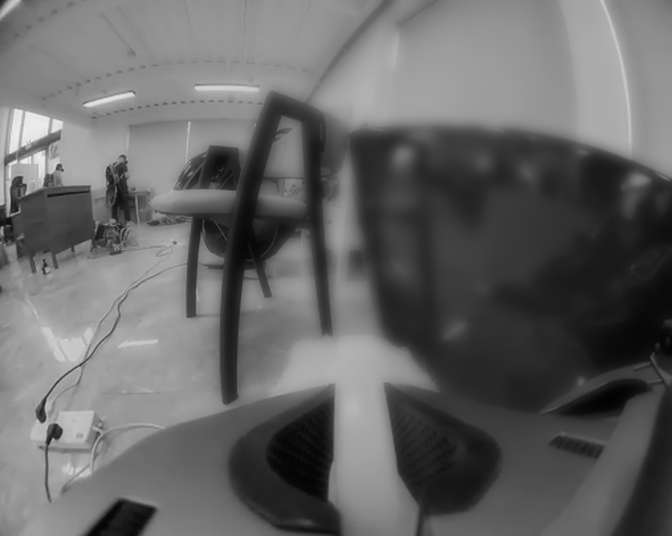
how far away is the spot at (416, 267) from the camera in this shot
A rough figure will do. About 338 millimetres.
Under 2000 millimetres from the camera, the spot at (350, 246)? Yes.
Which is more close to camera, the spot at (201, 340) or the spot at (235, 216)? The spot at (235, 216).
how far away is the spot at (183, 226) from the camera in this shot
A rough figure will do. About 2826 millimetres.
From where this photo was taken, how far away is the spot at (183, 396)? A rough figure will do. About 364 millimetres.
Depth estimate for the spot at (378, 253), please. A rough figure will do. About 411 millimetres.
